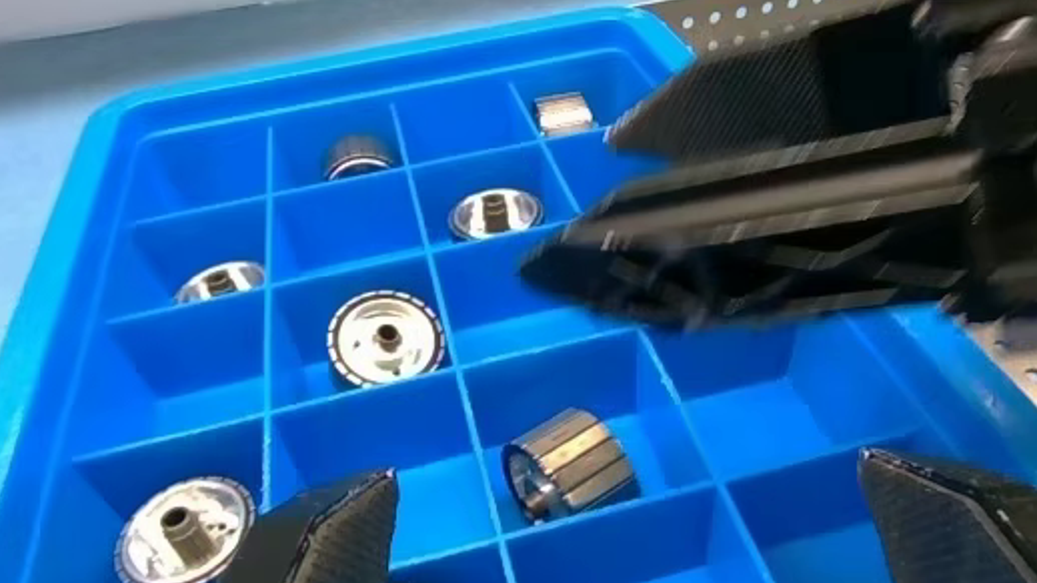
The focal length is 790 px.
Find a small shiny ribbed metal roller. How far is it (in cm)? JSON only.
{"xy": [567, 467], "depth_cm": 21.0}
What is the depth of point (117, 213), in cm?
27.2
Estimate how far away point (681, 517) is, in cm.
19.6
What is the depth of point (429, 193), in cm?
30.5
